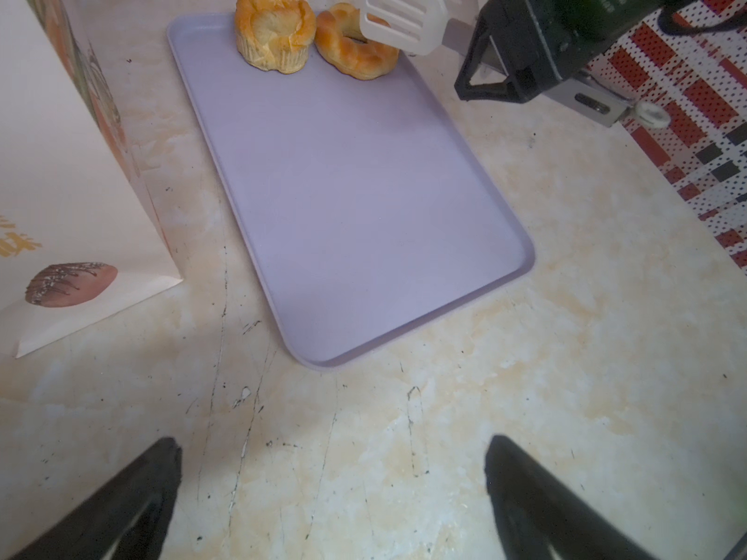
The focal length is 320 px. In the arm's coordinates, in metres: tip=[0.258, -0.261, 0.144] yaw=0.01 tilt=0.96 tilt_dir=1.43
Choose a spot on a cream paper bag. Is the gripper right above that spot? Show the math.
Cream paper bag: pixel (13, 208)
Going straight down, the gripper lands at: (288, 454)
Offset right in the picture: about -0.126 m
Offset up in the picture: about 0.084 m
Picture right, in the arm's axes = (cos(yaw), sin(yaw)) = (cos(0.01), sin(0.01)) = (1.000, 0.010)
Picture up, in the arm's axes = (-sin(yaw), cos(yaw)) = (-0.010, 1.000)
Move = offset right * picture right + offset up * picture up = -0.126 * (1.000, 0.010) + 0.084 * (-0.010, 1.000) = (-0.127, 0.083) m
Target = tip + move = (0.258, -0.261) + (-0.127, 0.083) = (0.131, -0.178) m
Length of the move = sqrt((-0.127)^2 + 0.083^2) = 0.152 m
Lined up (within 0.02 m)? 0.152 >= 0.02, so no
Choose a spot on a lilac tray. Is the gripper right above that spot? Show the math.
Lilac tray: pixel (383, 232)
Going straight down, the gripper lands at: (288, 454)
Offset right in the picture: about 0.079 m
Offset up in the picture: about 0.172 m
Picture right, in the arm's axes = (cos(yaw), sin(yaw)) = (cos(0.01), sin(0.01)) = (1.000, 0.010)
Picture up, in the arm's axes = (-sin(yaw), cos(yaw)) = (-0.010, 1.000)
Move = offset right * picture right + offset up * picture up = 0.079 * (1.000, 0.010) + 0.172 * (-0.010, 1.000) = (0.077, 0.173) m
Target = tip + move = (0.258, -0.261) + (0.077, 0.173) = (0.335, -0.088) m
Length of the move = sqrt(0.077^2 + 0.173^2) = 0.189 m
Lined up (within 0.02 m)? 0.189 >= 0.02, so no
